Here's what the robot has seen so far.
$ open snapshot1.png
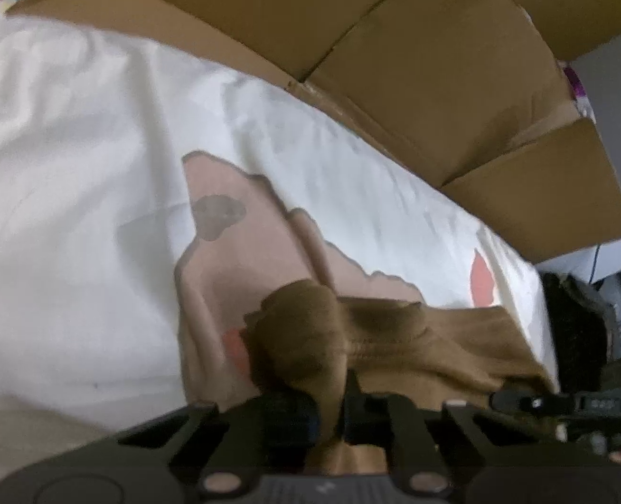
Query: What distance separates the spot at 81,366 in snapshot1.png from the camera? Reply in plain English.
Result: The scene depth at the spot at 81,366 in snapshot1.png is 91 mm.
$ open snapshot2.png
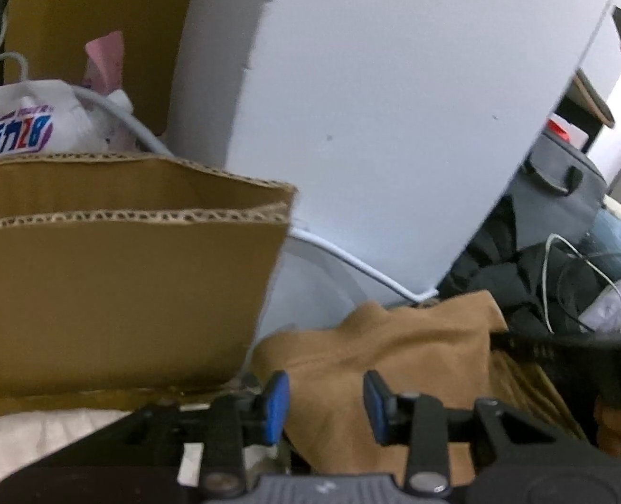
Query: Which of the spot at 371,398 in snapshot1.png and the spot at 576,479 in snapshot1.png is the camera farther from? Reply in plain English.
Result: Checking the spot at 371,398 in snapshot1.png against the spot at 576,479 in snapshot1.png, the farther from the camera turns out to be the spot at 371,398 in snapshot1.png.
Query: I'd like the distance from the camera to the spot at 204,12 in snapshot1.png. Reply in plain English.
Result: The estimated depth of the spot at 204,12 in snapshot1.png from the camera is 249 mm.
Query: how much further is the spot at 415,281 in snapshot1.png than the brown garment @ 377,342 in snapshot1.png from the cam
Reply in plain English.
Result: Subtracting the depth of the brown garment @ 377,342 in snapshot1.png from that of the spot at 415,281 in snapshot1.png gives 82 mm.
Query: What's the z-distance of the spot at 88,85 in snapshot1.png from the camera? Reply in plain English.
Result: Along the camera's viewing axis, the spot at 88,85 in snapshot1.png is 132 mm out.
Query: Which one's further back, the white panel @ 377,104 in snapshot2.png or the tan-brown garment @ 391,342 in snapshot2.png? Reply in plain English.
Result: Ranking the white panel @ 377,104 in snapshot2.png and the tan-brown garment @ 391,342 in snapshot2.png by depth, the farther comes out as the tan-brown garment.
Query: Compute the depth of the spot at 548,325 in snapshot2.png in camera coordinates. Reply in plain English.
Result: The distance between the lens and the spot at 548,325 in snapshot2.png is 369 mm.
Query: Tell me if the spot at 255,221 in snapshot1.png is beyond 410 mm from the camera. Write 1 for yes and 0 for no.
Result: 0
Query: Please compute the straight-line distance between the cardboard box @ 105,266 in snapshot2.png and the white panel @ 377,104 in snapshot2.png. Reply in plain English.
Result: The white panel @ 377,104 in snapshot2.png lies at a distance from the cardboard box @ 105,266 in snapshot2.png of about 149 mm.
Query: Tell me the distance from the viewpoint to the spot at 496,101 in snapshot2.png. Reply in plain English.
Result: The spot at 496,101 in snapshot2.png lies at roughly 185 mm from the camera.
